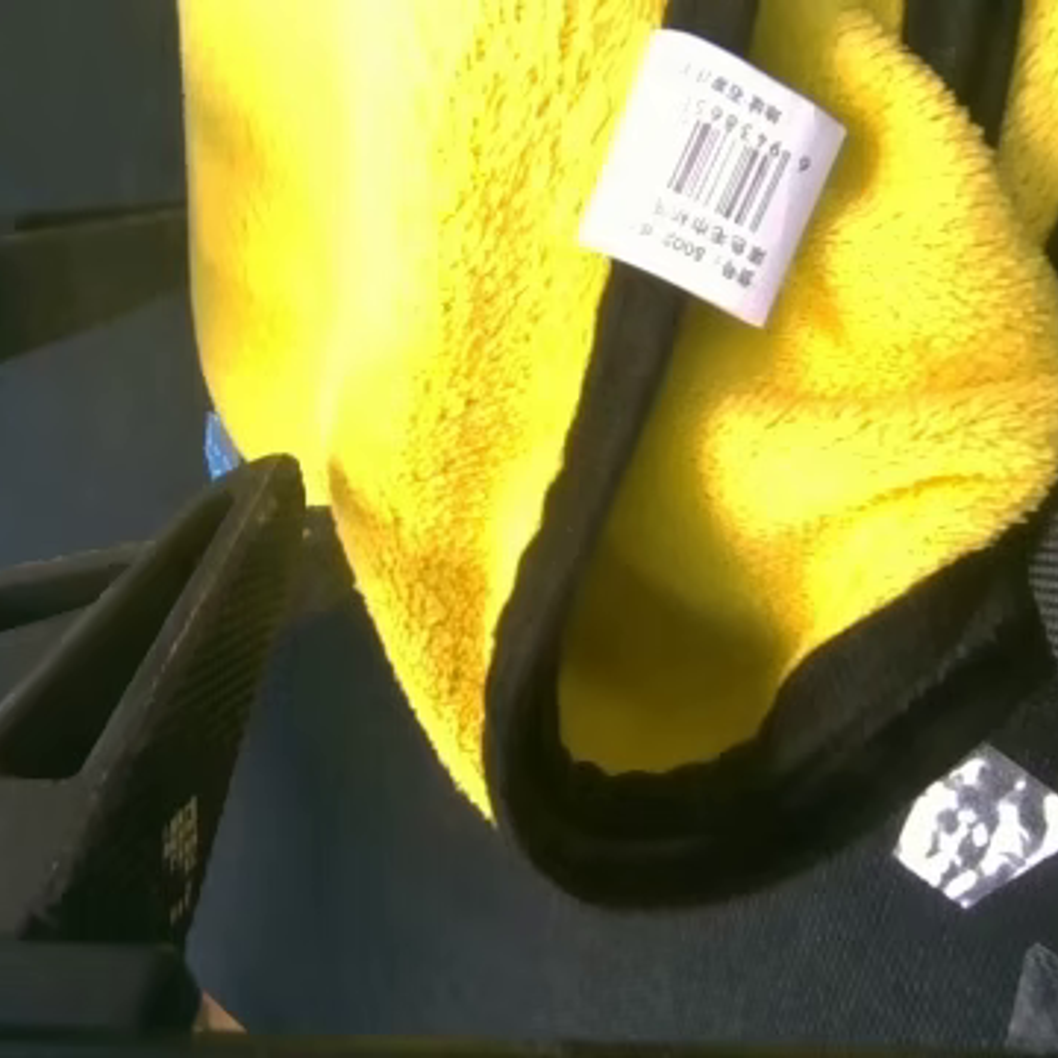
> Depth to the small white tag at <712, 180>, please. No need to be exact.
10 cm
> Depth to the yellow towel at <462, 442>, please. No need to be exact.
11 cm
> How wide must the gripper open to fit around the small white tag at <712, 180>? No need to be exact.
2 cm
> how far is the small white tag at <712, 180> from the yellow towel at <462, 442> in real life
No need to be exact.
4 cm
